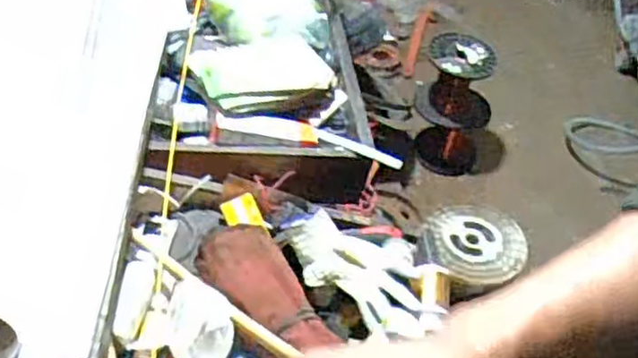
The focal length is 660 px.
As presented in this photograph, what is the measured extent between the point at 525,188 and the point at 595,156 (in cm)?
29.9

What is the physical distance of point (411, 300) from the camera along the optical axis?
0.86 m

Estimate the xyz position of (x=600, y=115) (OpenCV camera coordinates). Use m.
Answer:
(1.058, -0.237, 2.377)

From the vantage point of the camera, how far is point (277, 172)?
97.4 cm

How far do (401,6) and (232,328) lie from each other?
231.0 cm

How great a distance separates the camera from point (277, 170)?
0.97m

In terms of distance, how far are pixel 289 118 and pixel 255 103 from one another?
0.06 m

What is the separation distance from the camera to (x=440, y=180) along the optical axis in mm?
2102

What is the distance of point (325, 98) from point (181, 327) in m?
0.45

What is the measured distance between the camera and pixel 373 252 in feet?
2.88

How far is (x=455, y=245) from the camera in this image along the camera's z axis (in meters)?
1.41

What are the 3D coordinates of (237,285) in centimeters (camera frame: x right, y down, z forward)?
(-9.1, 12.0, 77.1)

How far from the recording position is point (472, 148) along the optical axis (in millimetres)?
2088

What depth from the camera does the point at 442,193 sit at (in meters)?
2.14

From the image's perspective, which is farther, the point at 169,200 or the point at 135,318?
the point at 169,200

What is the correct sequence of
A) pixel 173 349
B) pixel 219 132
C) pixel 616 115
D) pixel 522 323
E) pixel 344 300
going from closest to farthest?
pixel 522 323
pixel 173 349
pixel 344 300
pixel 219 132
pixel 616 115

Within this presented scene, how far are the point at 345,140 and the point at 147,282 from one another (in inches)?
14.46

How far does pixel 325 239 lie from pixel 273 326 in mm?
148

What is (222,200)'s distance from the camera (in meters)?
0.93

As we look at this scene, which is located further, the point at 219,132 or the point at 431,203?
the point at 431,203

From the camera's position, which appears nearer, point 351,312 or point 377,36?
point 351,312

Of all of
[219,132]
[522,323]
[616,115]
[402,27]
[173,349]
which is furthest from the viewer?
[402,27]

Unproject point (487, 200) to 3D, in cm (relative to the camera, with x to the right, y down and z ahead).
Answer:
(57.8, 7.5, 223.3)
